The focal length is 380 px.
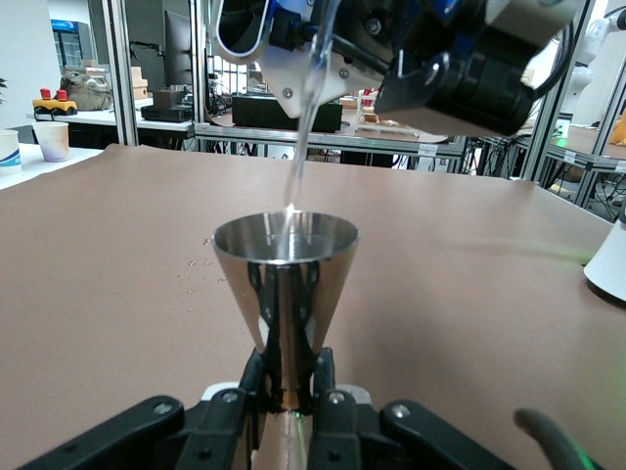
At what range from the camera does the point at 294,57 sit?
235mm

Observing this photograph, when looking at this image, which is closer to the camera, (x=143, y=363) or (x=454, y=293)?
(x=143, y=363)

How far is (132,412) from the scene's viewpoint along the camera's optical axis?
4.31 inches

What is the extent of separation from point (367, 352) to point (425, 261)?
233 millimetres

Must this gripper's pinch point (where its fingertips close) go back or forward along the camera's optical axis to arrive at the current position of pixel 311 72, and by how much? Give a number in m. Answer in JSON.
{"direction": "forward", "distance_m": 0.039}

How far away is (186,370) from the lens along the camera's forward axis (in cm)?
31.4

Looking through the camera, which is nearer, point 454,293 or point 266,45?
point 266,45

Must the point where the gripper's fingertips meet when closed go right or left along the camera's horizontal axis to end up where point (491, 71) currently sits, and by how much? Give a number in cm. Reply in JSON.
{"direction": "right", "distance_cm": 7.9}

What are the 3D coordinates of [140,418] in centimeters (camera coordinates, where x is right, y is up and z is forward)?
(-5.0, -5.1, 10.6)

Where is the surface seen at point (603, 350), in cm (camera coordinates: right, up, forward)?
(29.2, -11.3, 38.2)

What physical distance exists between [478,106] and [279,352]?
12.2 cm

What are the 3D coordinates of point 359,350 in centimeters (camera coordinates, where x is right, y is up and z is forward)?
(4.1, -10.4, 35.5)

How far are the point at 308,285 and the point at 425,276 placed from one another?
427 mm

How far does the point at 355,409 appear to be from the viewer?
0.376ft

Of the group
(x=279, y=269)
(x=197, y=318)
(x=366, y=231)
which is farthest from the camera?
(x=366, y=231)

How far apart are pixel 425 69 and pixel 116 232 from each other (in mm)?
521

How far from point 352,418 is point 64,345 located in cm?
32.3

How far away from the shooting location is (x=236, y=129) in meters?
1.632

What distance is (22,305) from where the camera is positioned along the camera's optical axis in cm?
37.7

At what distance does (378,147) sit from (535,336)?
4.552 feet

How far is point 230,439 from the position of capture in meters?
0.092

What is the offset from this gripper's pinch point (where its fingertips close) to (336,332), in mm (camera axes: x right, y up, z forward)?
(31, -30, 214)

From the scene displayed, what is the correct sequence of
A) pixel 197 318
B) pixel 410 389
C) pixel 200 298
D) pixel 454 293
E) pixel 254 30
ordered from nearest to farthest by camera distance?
pixel 254 30, pixel 410 389, pixel 197 318, pixel 200 298, pixel 454 293

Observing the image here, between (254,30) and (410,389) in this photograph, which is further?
(410,389)

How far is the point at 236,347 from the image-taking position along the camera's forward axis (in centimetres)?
34.6

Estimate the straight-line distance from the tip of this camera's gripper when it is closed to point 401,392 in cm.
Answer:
17.9

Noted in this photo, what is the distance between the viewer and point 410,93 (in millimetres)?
171
